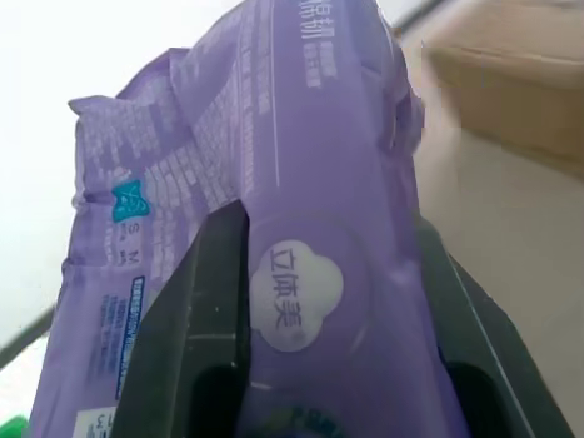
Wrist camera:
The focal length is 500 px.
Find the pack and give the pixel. (286, 125)
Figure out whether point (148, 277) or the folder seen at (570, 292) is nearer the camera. No folder in view, so I can't say.
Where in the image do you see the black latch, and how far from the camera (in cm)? I can't answer that: there isn't a black latch in the photo.
